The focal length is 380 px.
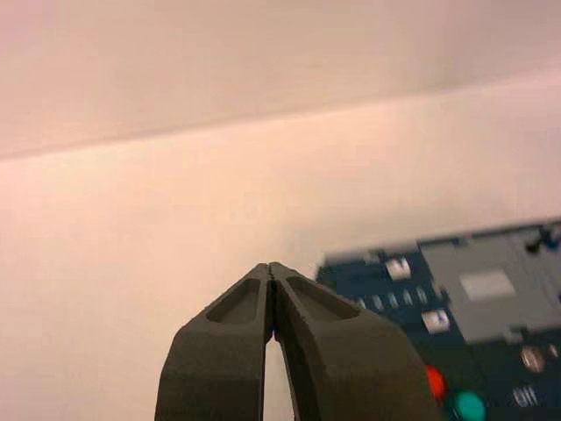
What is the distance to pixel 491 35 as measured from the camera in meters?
0.63

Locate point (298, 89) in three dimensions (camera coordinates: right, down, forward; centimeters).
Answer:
(2.7, -19.3, 61.2)

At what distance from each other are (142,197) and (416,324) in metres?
0.38

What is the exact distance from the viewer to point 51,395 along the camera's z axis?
1.217 feet

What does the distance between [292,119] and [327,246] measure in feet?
0.80

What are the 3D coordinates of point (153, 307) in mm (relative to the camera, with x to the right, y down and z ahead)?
(-150, 114, 435)

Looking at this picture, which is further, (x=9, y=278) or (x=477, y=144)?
(x=477, y=144)

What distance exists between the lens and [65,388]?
37.5cm

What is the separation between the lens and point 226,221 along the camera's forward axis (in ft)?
1.68

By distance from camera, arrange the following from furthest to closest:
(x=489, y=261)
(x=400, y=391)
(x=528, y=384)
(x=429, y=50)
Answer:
(x=429, y=50) → (x=489, y=261) → (x=528, y=384) → (x=400, y=391)

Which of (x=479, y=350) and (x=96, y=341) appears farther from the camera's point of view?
(x=96, y=341)

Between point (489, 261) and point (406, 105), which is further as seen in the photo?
point (406, 105)

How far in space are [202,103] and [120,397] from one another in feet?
1.37

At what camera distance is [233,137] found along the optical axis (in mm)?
606

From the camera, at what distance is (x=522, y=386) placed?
33.4 centimetres

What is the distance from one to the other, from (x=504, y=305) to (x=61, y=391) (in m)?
0.45

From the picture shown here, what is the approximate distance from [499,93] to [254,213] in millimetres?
495

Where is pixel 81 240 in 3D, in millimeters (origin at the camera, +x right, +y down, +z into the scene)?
(-264, 40, 481)

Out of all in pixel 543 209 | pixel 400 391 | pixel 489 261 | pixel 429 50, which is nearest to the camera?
pixel 400 391

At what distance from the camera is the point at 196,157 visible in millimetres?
577

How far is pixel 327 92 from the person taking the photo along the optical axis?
632 mm

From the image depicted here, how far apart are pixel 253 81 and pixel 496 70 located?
43.0 centimetres

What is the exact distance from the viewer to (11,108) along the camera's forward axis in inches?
19.89
